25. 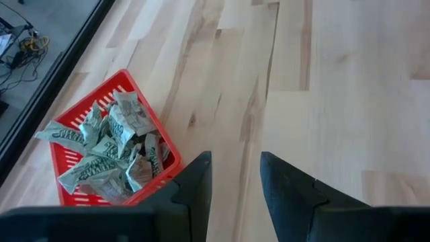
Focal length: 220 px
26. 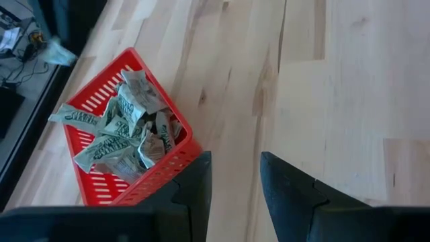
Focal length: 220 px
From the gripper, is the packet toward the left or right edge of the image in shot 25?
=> left
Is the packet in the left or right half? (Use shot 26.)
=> left
